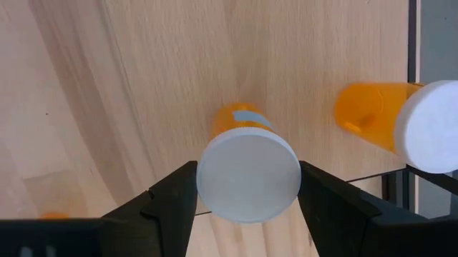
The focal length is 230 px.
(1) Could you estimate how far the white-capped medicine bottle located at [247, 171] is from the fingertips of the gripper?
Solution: Around 0.6 inches, I'd say.
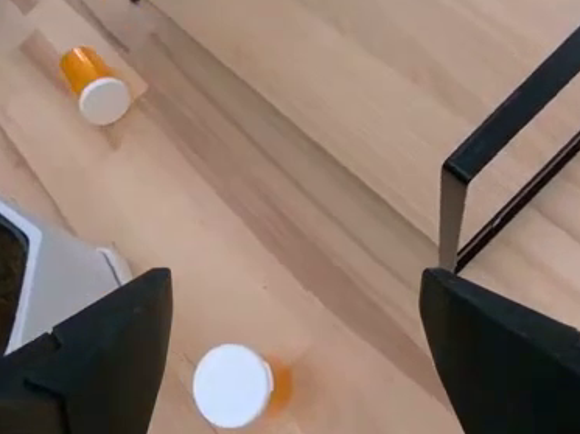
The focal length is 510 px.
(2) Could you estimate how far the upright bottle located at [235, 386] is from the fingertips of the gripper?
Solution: Around 7.7 inches, I'd say.
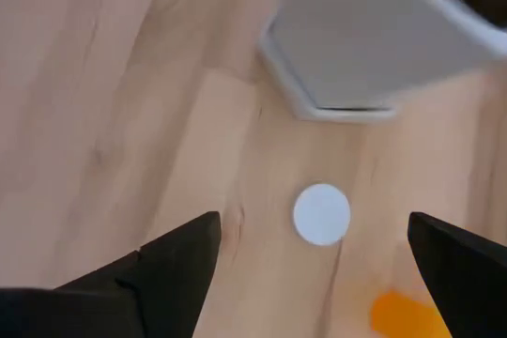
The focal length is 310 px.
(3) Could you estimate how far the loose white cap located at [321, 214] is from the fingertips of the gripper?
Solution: Around 4.8 inches, I'd say.
